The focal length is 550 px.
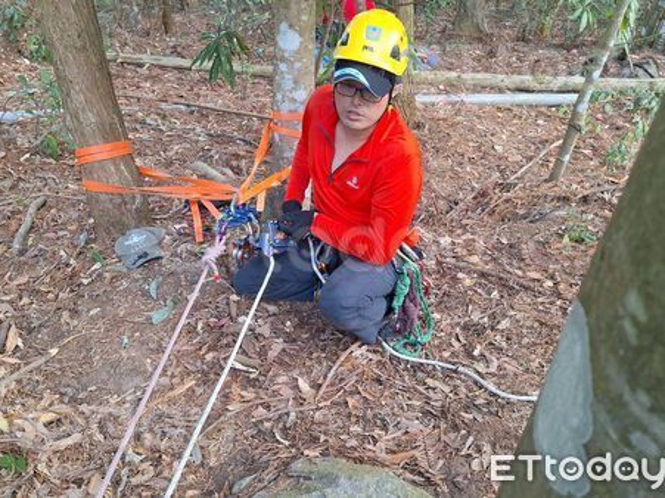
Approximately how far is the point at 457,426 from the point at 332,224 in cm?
111

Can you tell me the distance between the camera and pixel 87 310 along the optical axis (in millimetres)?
2803

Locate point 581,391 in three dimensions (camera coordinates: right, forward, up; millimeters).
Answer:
(271, 606, -155)

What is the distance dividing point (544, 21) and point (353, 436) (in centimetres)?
786

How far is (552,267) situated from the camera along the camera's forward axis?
3375 mm

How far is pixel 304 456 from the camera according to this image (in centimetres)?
217

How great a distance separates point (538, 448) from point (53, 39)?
2783 millimetres

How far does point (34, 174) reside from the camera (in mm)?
3948

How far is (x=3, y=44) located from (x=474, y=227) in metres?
6.01

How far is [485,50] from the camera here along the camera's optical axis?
795cm

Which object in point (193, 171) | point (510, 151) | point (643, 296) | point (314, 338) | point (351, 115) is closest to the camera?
point (643, 296)

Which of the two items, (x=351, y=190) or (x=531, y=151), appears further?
(x=531, y=151)

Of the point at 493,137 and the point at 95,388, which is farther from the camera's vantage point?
the point at 493,137

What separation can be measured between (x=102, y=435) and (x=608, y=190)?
12.3 ft

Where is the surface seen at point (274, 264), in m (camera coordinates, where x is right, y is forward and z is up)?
(-0.31, 2.90, -0.08)

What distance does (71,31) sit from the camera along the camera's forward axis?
2.58 meters

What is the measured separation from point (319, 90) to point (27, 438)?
2.04 metres

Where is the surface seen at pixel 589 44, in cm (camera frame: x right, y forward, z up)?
(377, 820, 300)

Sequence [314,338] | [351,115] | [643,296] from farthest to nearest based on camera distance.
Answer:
1. [314,338]
2. [351,115]
3. [643,296]

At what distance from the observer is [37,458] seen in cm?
219

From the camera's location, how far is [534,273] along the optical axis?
131 inches

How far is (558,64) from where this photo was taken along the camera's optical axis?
7.49m

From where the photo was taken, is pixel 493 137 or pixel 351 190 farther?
pixel 493 137
